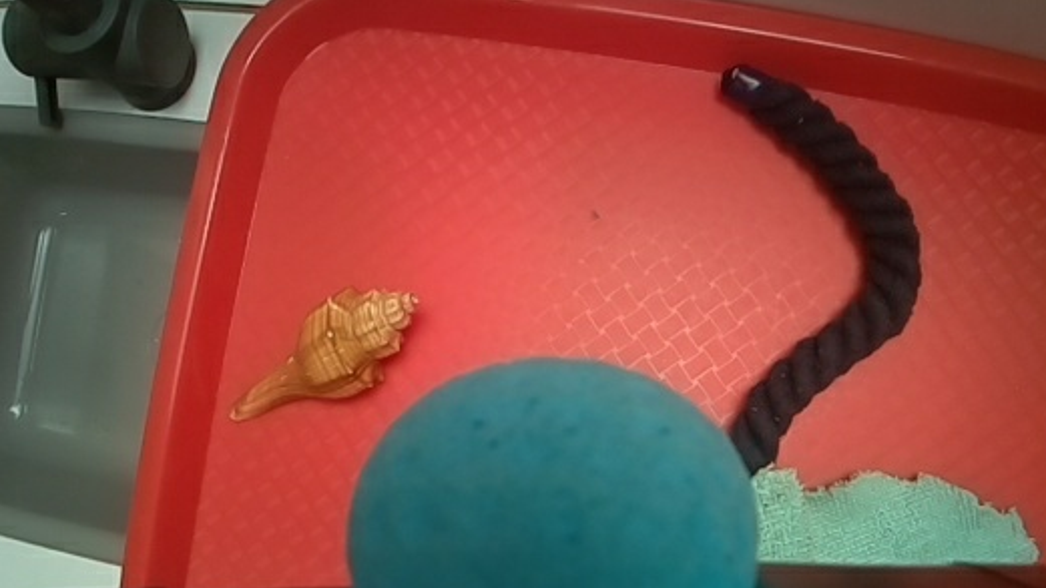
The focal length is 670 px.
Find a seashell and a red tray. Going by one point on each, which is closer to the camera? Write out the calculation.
Seashell: at (350, 332), depth ≈ 22.1 cm
Red tray: at (510, 149), depth ≈ 24.4 cm
Depths: 22.1 < 24.4
Answer: seashell
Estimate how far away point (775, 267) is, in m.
0.23
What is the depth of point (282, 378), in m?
0.24
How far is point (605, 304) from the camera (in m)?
0.24
